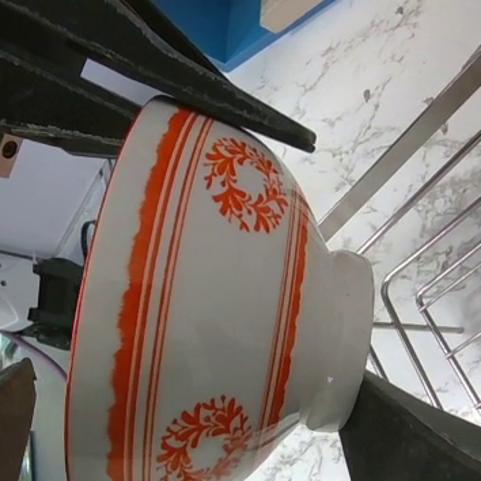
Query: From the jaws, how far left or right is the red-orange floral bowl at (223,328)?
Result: Right by 0.8cm
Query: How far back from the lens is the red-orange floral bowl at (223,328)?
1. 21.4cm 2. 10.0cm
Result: 2
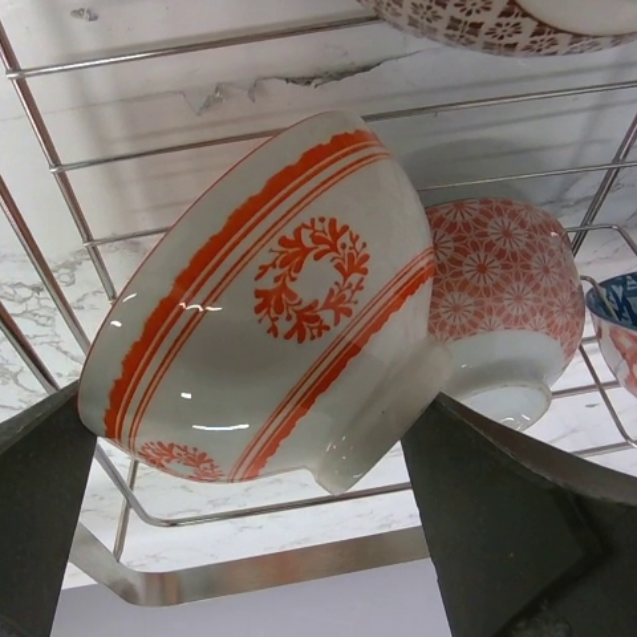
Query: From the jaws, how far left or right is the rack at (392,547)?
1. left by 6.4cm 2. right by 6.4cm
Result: 2
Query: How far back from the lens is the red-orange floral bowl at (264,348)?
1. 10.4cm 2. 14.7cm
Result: 1
